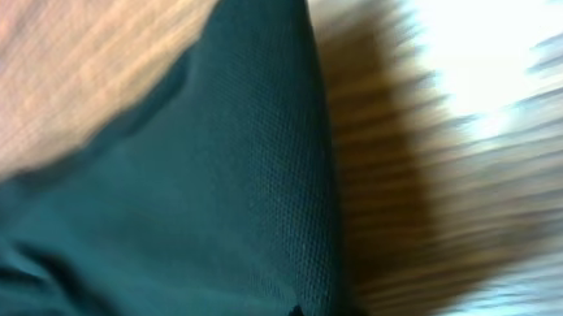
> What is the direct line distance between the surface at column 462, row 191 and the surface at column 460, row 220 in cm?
1.1 centimetres
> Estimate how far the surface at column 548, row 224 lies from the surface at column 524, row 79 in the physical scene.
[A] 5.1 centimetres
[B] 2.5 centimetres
[A] 5.1 centimetres
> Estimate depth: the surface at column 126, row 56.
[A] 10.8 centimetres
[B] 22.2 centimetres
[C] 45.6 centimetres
[B] 22.2 centimetres
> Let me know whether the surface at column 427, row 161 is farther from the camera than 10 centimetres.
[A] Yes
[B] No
[A] Yes
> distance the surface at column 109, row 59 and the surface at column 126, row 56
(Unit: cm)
1.3 centimetres
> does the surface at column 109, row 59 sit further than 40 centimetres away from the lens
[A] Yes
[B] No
[B] No
